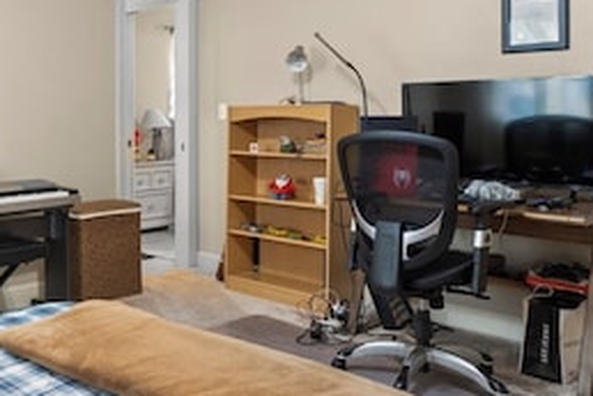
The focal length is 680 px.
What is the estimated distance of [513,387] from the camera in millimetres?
3283

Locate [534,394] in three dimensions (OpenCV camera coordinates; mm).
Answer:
(920, 787, 3219)

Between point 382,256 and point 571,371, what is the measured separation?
990mm

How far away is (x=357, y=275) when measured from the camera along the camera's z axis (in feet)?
12.4

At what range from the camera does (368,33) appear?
13.9 feet

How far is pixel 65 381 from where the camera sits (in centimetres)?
147

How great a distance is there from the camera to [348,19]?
4.30 metres

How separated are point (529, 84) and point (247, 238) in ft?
6.61

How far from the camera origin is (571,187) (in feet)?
11.6

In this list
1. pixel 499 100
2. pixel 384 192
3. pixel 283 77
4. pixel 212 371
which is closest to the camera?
pixel 212 371

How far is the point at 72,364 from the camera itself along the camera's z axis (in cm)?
146

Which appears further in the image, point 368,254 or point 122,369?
point 368,254

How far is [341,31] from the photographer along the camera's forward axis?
14.2 feet

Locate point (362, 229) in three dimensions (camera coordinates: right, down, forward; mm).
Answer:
(249, 122, 3089)

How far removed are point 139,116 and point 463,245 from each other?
374 cm

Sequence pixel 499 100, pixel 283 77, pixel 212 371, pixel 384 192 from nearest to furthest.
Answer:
pixel 212 371 < pixel 384 192 < pixel 499 100 < pixel 283 77

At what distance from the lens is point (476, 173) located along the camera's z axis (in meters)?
3.69

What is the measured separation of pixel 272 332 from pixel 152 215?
287cm

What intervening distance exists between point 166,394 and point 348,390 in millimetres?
336

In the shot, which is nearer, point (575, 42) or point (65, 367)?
point (65, 367)

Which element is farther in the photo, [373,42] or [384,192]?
[373,42]

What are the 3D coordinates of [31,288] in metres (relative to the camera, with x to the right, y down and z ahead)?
(-1.60, 0.56, 3.92)

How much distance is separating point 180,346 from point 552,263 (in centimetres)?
259
